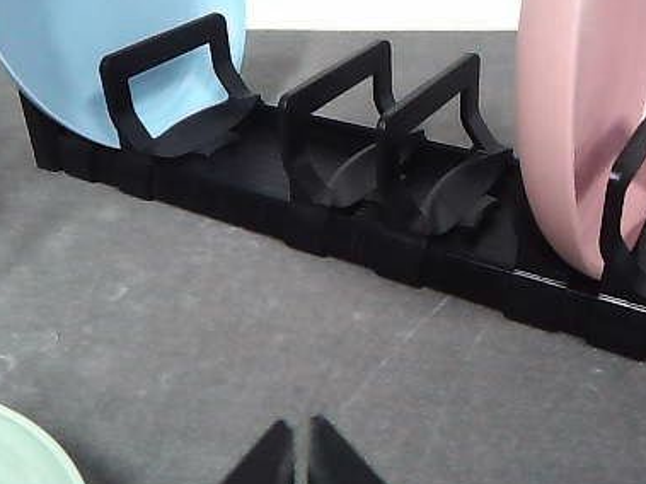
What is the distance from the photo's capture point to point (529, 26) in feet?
0.849

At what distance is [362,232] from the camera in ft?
1.226

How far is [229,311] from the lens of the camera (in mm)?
355

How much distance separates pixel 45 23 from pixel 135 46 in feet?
0.177

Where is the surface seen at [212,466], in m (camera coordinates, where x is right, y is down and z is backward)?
(-0.040, 0.081, -0.276)

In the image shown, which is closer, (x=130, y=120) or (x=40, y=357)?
(x=40, y=357)

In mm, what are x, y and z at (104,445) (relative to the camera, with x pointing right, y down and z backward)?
(-82, 76, -285)

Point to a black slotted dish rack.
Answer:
[421,203]

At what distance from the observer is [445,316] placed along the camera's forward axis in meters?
0.350

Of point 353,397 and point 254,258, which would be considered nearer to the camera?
point 353,397

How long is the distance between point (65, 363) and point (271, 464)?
0.797 feet

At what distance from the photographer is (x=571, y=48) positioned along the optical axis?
0.246 meters

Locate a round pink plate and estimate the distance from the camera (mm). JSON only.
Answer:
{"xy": [597, 58], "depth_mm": 361}

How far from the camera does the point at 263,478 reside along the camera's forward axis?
102 mm

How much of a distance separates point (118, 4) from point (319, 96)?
17.2 centimetres

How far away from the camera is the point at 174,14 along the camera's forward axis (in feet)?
1.680

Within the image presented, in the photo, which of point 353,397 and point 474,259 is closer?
point 353,397

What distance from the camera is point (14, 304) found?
36.2cm

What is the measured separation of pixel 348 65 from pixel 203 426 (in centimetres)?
21.3
